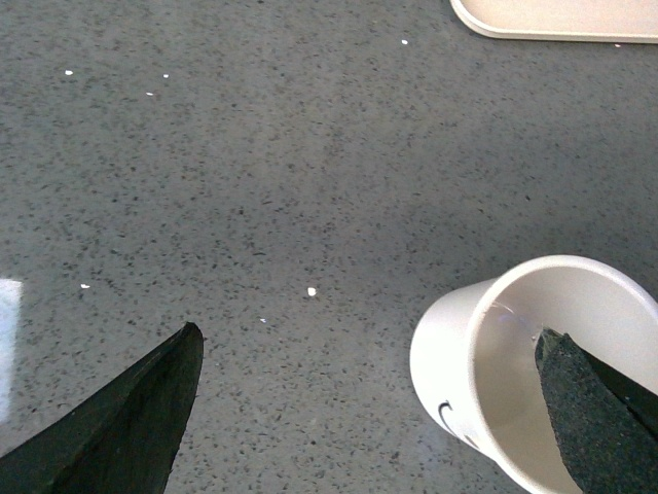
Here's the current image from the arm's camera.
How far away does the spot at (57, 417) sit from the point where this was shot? Around 205 mm.
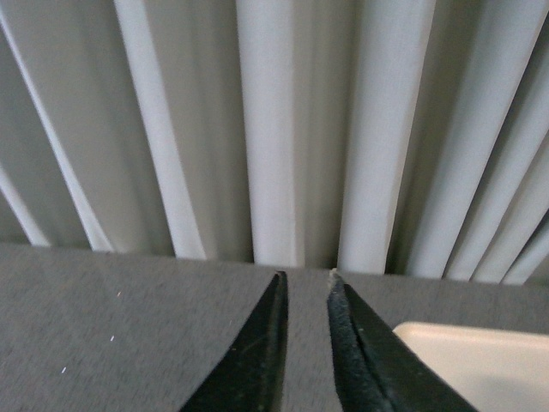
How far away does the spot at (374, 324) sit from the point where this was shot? Around 76 mm.
